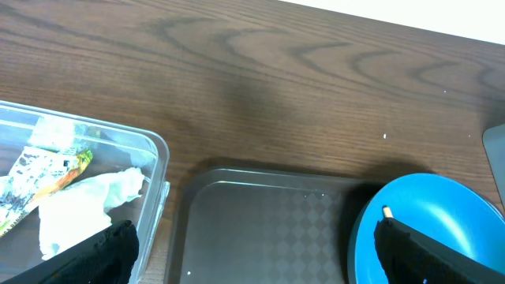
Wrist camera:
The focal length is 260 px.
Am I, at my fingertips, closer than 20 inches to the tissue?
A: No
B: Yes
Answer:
B
